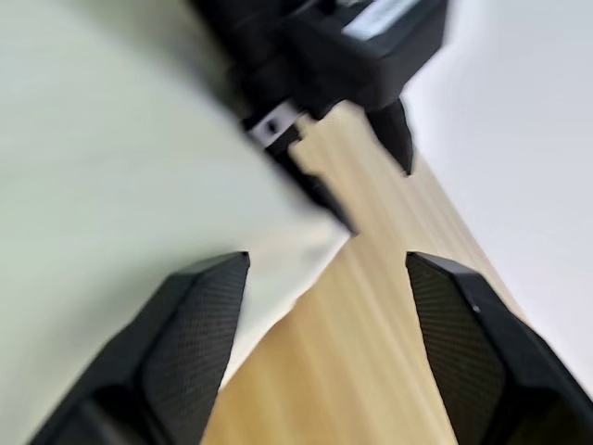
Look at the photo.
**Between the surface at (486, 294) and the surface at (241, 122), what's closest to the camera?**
The surface at (486, 294) is the nearer one.

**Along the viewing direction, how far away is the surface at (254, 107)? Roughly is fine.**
Looks like 162 mm.

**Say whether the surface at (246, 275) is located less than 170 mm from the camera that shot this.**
Yep

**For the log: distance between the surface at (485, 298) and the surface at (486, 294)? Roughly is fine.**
Estimated: 2 mm.

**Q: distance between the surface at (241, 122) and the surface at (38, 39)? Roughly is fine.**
roughly 91 mm

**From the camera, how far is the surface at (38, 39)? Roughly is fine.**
Estimated at 111 mm.

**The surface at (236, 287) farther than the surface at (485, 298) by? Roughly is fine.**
It's 29 mm deeper.

